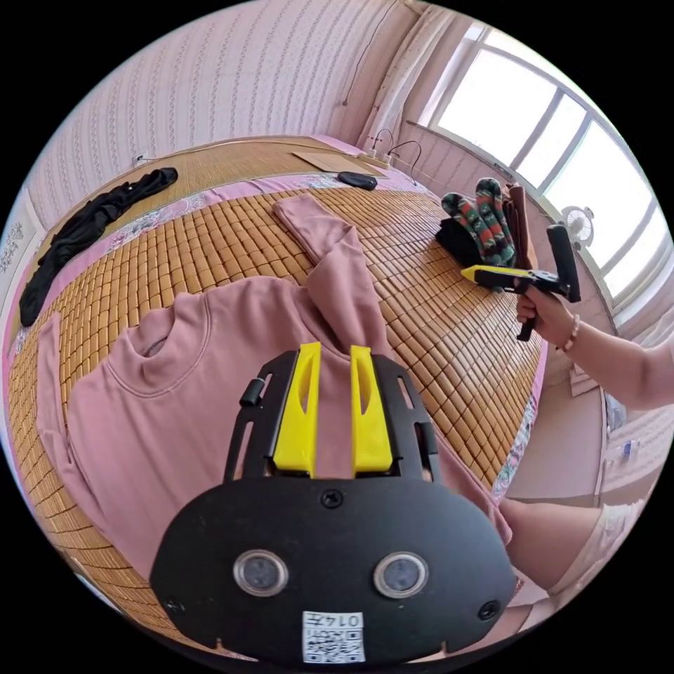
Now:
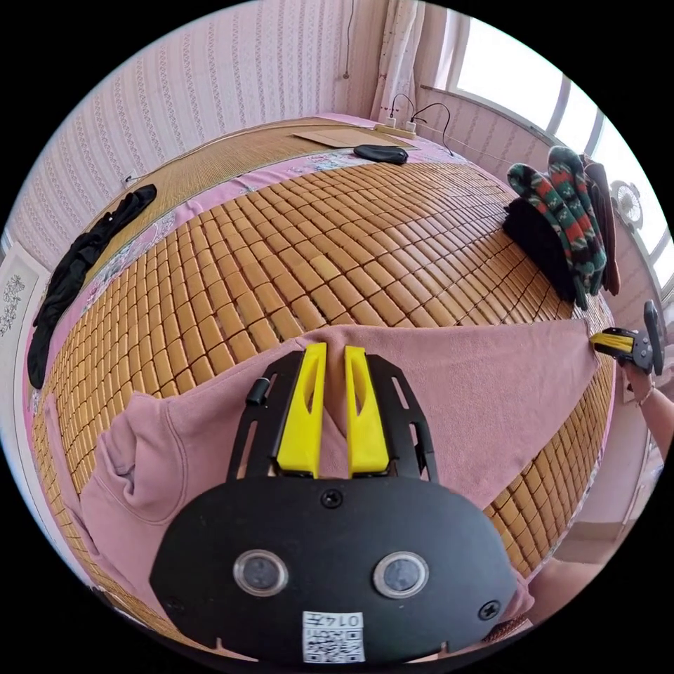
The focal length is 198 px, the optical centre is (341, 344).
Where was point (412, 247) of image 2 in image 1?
[365, 240]
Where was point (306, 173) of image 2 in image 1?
[302, 188]
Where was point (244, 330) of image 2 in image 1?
[267, 264]
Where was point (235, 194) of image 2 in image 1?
[253, 192]
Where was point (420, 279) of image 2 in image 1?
[368, 256]
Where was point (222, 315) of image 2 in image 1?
[253, 256]
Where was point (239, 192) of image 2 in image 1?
[255, 192]
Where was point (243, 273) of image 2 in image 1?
[265, 239]
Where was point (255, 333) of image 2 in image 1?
[274, 266]
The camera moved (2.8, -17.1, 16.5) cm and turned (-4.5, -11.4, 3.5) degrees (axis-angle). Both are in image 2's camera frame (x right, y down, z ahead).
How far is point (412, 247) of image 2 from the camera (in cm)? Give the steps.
Same point in image 1: (365, 240)
Lens distortion: too large to triangulate
Depth by eye ≈ 28.7 cm
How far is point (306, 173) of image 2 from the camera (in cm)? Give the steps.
Same point in image 1: (302, 188)
Lens distortion: too large to triangulate
Depth by eye ≈ 38.7 cm
